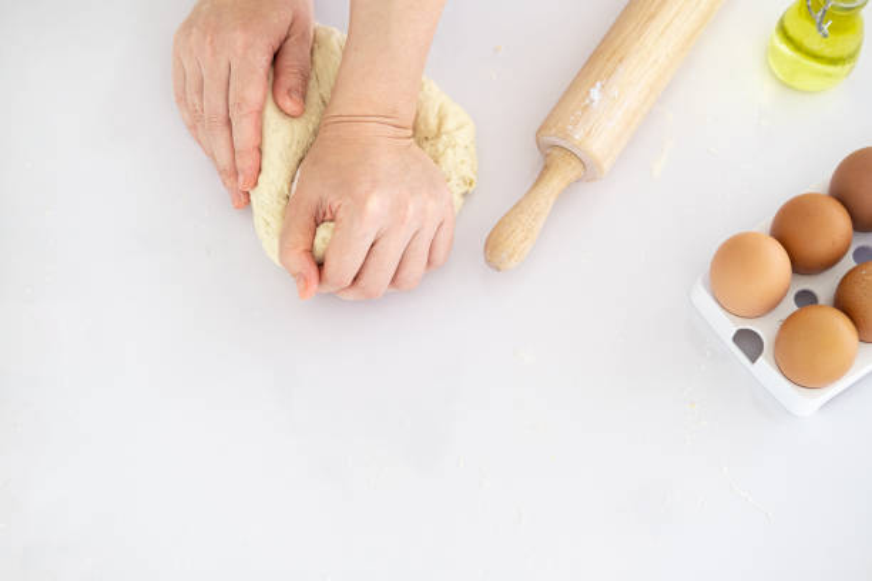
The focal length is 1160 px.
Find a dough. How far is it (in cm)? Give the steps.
Pixel: (299, 134)
Edge pixels: (262, 163), (468, 117)
Apparent size = sqrt((468 - 262)^2 + (163 - 117)^2) = 211 px
Actual size: about 14.8 cm
Distance = focal length * actual size / apparent size = 1160 * 14.8 / 211 = 81.4 cm
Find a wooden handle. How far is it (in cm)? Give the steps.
Pixel: (532, 211)
Edge pixels: (493, 267), (572, 154)
Apparent size = sqrt((572 - 493)^2 + (267 - 154)^2) = 138 px
Actual size: about 9.4 cm
Distance = focal length * actual size / apparent size = 1160 * 9.4 / 138 = 79.0 cm
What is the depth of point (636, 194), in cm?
82.9
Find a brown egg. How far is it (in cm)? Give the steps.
Pixel: (750, 274)
Edge pixels: (737, 315), (764, 234)
Apparent size = sqrt((764 - 737)^2 + (315 - 234)^2) = 85 px
Actual size: about 5.4 cm
Distance = focal length * actual size / apparent size = 1160 * 5.4 / 85 = 73.7 cm
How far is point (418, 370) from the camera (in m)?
0.79
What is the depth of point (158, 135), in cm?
88.4
